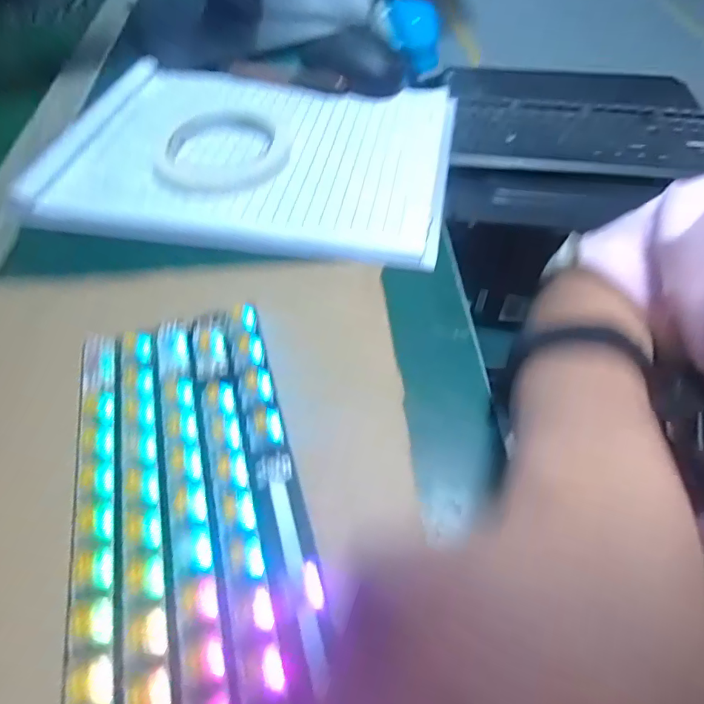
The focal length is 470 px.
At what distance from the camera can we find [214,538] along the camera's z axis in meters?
0.190

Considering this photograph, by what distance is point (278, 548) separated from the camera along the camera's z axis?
187 mm

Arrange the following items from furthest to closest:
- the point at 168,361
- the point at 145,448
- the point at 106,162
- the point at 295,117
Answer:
the point at 295,117 → the point at 106,162 → the point at 168,361 → the point at 145,448

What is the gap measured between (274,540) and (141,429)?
84mm

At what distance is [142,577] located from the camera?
6.94 inches

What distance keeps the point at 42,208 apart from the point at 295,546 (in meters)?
0.296

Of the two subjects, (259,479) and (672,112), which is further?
(672,112)

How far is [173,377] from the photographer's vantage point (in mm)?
238

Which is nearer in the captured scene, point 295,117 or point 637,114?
point 295,117

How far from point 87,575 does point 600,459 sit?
0.620 feet

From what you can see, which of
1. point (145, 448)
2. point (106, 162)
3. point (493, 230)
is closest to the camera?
point (145, 448)

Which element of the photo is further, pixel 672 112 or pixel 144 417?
pixel 672 112

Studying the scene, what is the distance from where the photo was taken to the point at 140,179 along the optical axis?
1.152ft

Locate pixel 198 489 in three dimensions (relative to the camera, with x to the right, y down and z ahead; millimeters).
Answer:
(-66, 59, 201)

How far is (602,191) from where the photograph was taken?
0.511 metres

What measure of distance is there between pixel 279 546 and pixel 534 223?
1.445ft

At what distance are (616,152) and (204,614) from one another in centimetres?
59.4

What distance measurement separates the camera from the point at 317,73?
0.412m

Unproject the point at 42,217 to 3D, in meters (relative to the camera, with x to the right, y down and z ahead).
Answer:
(-0.215, -0.093, 0.326)

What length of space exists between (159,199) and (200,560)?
0.252 meters

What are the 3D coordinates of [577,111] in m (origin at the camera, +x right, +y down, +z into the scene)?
(0.272, -0.290, 0.566)

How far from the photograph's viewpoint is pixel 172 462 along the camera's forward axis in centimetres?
20.8

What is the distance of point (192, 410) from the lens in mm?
226
